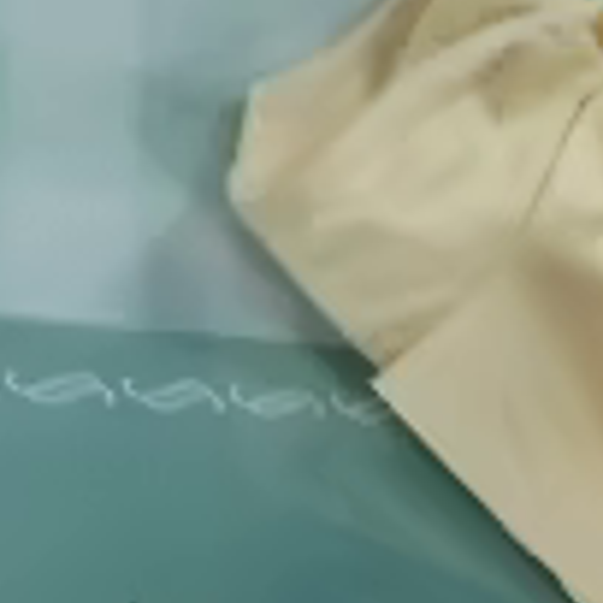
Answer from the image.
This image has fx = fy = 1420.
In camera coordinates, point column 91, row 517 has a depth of 37.2 cm.
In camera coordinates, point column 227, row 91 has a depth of 41.6 cm.
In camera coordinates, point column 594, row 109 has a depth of 47.5 cm.
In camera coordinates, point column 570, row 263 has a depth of 45.2 cm.
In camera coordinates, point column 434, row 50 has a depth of 44.9 cm.
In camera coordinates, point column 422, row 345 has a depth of 42.9 cm.
